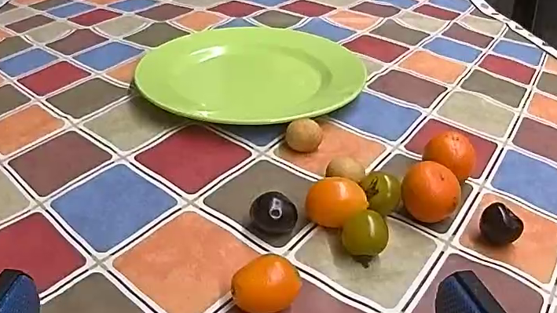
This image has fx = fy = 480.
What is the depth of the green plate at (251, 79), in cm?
45.3
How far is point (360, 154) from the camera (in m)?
0.366
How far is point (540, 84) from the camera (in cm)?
48.4
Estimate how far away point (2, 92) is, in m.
0.476
